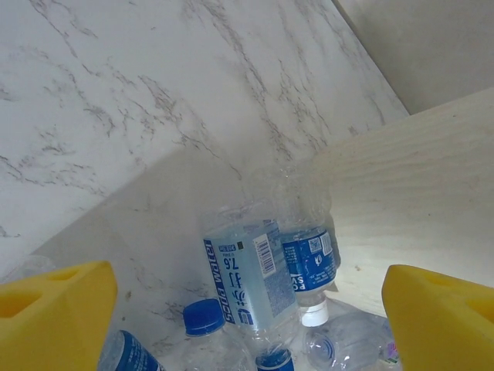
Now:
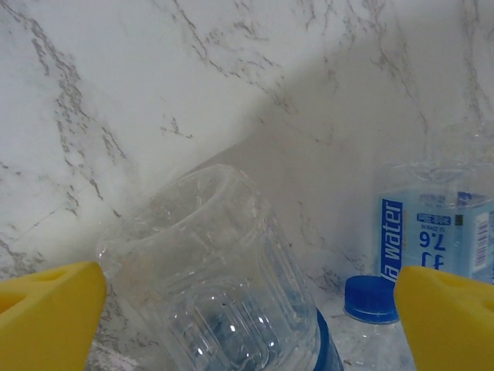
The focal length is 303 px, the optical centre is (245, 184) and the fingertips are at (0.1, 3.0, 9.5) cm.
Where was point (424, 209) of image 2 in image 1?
[221, 242]
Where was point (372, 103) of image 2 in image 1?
[182, 171]
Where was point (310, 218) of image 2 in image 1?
[144, 268]
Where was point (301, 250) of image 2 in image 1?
[141, 294]
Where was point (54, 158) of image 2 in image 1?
out of view
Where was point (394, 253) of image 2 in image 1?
[218, 277]
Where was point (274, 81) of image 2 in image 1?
[87, 178]
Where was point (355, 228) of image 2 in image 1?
[191, 266]
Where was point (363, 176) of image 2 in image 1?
[187, 226]
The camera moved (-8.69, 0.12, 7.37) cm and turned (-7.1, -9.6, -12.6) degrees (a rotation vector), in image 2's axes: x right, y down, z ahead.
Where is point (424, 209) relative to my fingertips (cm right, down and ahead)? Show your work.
In image 1: (221, 242)
Lens distortion: small
With the camera's turn undone = (221, 242) rotated by (7.1, 9.6, 12.6) degrees = (264, 203)
Parallax in x = 264 − 424 = -160 px
Pixels from centre = 264 − 245 = 19 px
Depth = (focal length × move right − pixels from centre × move ahead) / parallax = (303 × (-8.69) − 19 × 7.37) / (-160) = (-2633.07 − 140.03) / (-160) = -2773.1 / (-160) = 17.3 cm
Right of the camera = (x − centre x) × depth / focal length = (424 − 245) × 17.3 / 303 = 10.2 cm
Down from the camera = (y − centre y) × depth / focal length = (209 − 184) × 17.3 / 303 = 1.4 cm
Offset = (right, down, depth) − fingertips = (10.2, 1.4, 17.3) − (0.1, 3.0, 9.5) = (10.1, -1.6, 7.8) cm
Between the fingers? no
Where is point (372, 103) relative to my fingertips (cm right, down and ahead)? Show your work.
In image 1: (182, 171)
Lens distortion: small
With the camera's turn undone = (182, 171) rotated by (7.1, 9.6, 12.6) degrees = (241, 126)
Parallax in x = 241 − 372 = -131 px
Pixels from centre = 241 − 245 = -4 px
Depth = (focal length × move right − pixels from centre × move ahead) / parallax = (303 × (-8.69) − (-4) × 7.37) / (-131) = (-2633.07 − (-29.48)) / (-131) = -2603.59 / (-131) = 19.9 cm
Right of the camera = (x − centre x) × depth / focal length = (372 − 245) × 19.9 / 303 = 8.3 cm
Down from the camera = (y − centre y) × depth / focal length = (103 − 184) × 19.9 / 303 = -5.3 cm
Offset = (right, down, depth) − fingertips = (8.3, -5.3, 19.9) − (0.1, 3.0, 9.5) = (8.2, -8.3, 10.4) cm
Between the fingers? no
